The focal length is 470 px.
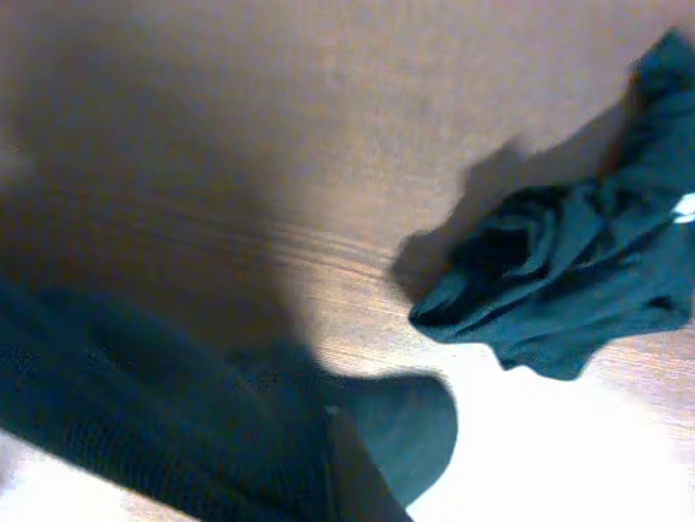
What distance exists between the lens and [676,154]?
1.302 feet

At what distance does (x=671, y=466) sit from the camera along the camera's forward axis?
0.43 m

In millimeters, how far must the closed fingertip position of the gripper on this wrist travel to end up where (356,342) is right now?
341

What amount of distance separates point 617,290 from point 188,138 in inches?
15.47

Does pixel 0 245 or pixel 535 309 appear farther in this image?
pixel 0 245

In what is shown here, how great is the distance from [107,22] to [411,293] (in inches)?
15.68

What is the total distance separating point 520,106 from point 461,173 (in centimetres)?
8.2

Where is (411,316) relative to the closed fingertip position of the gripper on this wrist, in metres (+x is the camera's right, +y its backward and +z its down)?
(0.060, -0.305, 0.012)

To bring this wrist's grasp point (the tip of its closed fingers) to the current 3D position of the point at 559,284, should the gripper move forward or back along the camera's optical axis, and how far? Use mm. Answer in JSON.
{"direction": "forward", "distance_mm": 292}

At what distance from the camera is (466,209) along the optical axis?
1.436ft

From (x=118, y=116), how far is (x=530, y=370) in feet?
1.49

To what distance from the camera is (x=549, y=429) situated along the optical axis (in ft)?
1.41

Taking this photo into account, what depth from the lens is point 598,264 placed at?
0.39m

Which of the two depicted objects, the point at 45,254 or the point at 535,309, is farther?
the point at 45,254

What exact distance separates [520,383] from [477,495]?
0.11m

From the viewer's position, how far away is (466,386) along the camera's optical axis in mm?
432

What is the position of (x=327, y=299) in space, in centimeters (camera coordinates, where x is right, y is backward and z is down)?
(-1.9, -43.5, 3.5)

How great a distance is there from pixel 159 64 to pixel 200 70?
41 mm

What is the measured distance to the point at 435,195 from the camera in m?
0.44

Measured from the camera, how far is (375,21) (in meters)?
0.45

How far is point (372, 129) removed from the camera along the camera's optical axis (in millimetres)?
441

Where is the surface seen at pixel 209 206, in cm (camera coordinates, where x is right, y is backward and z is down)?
(-13.2, -43.8, -5.2)

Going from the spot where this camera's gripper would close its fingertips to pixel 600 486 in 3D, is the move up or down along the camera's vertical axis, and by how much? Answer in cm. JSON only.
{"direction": "down", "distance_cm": 16.4}

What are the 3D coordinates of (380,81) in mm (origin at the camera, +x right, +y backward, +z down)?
(30, -443, -168)
